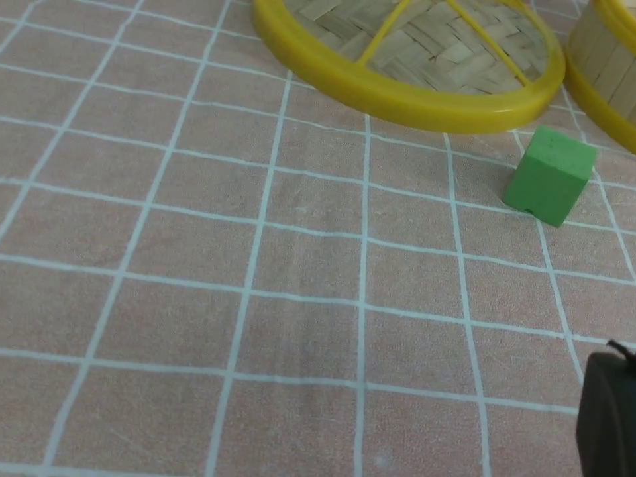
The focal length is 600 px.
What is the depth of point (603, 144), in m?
0.402
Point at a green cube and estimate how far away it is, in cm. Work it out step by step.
Location: (550, 175)
Endpoints: (532, 214), (570, 138)
Size in the image = √((570 - 532)² + (214 - 138)²) = 85 px
Actual size ≈ 4.6 cm
Distance = focal length · actual size / size in the image = 600 · 4.6 / 85 = 32.5 cm
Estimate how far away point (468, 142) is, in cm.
36.3
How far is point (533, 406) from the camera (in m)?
0.246
